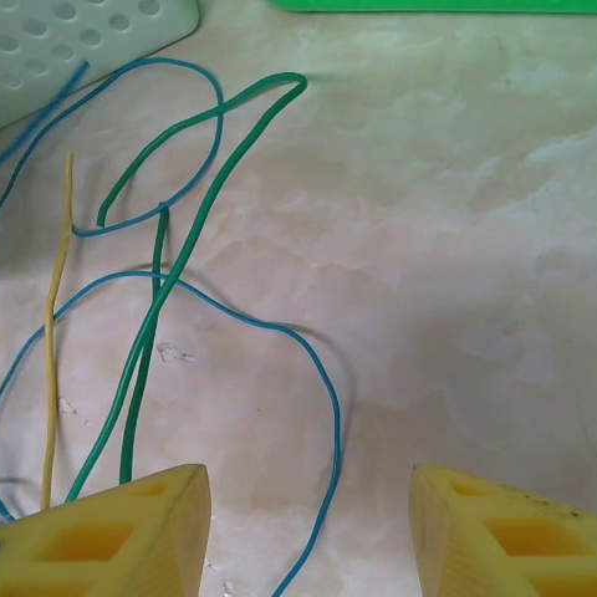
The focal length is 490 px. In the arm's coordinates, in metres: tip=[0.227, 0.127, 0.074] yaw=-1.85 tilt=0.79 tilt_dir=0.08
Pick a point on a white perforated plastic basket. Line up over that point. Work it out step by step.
White perforated plastic basket: pixel (1, 55)
Where the gripper would land: (377, 470)
Offset right in the picture ≈ -0.144 m
Offset up in the picture ≈ 0.166 m
Picture right, in the arm's axes = (cos(yaw), sin(yaw)) = (cos(-1.85), sin(-1.85)) = (-0.276, -0.961)
Picture up, in the arm's axes = (-sin(yaw), cos(yaw)) = (0.961, -0.276)
Move = offset right × picture right + offset up × picture up = -0.144 × (-0.276, -0.961) + 0.166 × (0.961, -0.276) = (0.199, 0.093) m
Target = tip + move = (0.227, 0.127) + (0.199, 0.093) = (0.426, 0.220) m
Length of the move = √(0.199² + 0.093²) = 0.220 m
Lined up already (within 0.02 m)? 0.220 ≥ 0.02, so no
